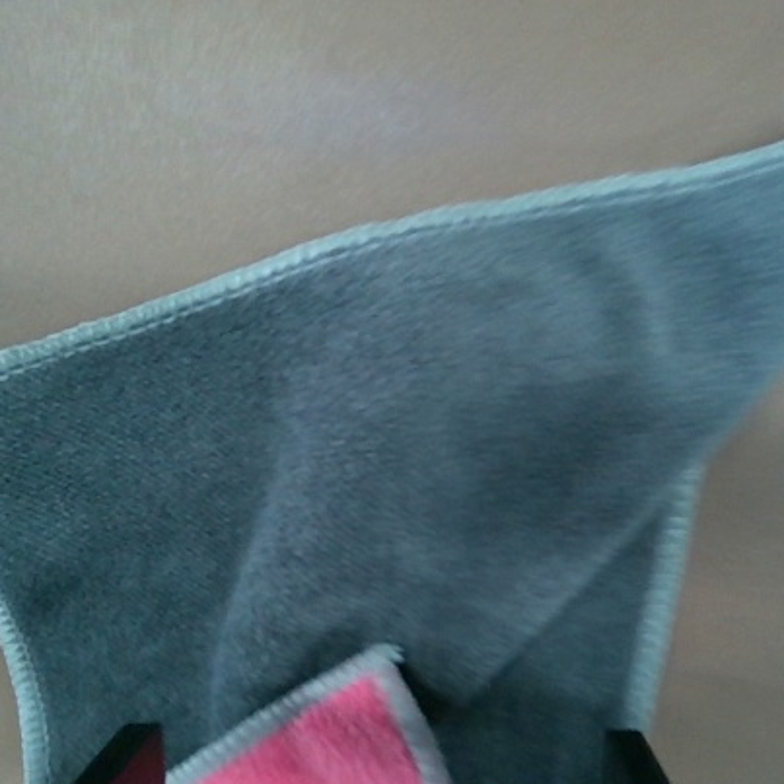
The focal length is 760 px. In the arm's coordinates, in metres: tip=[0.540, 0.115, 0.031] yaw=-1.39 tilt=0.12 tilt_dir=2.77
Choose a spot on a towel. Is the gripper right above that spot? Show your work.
Towel: at (339, 510)
Going straight down, the gripper lands at: (394, 726)
Error right in the image ≈ -0.015 m
Error up in the image ≈ 0.044 m
Image right, in the arm's axes = (cos(yaw), sin(yaw)) = (cos(-1.39), sin(-1.39)) = (0.180, -0.984)
Image up, in the arm's axes = (-sin(yaw), cos(yaw)) = (0.984, 0.180)
Move = error right × image right + error up × image up = -0.015 × (0.180, -0.984) + 0.044 × (0.984, 0.180) = (0.041, 0.023) m
New position = tip + move = (0.540, 0.115) + (0.041, 0.023) = (0.581, 0.138) m
Length of the move = √(0.041² + 0.023²) = 0.047 m
Lined up (within 0.02 m)? 0.047 ≥ 0.02, so no
